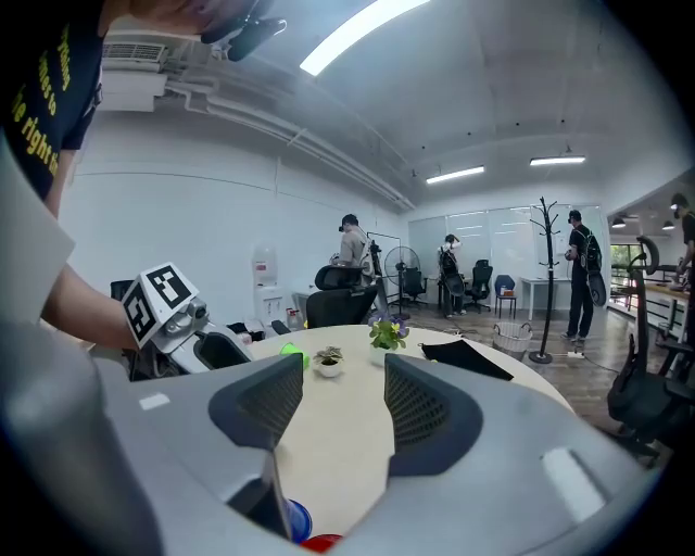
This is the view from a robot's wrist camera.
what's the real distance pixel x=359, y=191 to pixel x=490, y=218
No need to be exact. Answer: 3.2 m
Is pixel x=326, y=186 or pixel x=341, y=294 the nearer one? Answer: Pixel x=341, y=294
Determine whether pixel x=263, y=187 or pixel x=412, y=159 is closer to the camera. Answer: Pixel x=263, y=187
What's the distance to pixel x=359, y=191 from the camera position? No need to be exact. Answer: 3.4 m
